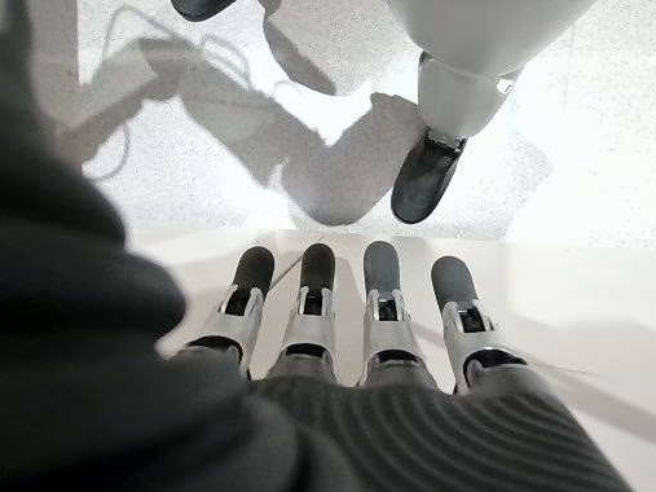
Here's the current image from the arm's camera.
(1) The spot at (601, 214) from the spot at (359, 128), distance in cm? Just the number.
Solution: 31.1
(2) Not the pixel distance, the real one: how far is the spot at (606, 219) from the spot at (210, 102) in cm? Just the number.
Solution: 51.4
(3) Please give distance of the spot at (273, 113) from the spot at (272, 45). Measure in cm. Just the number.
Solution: 8.1
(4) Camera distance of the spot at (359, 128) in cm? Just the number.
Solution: 49.3
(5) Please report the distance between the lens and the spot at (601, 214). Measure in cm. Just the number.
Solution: 47.5
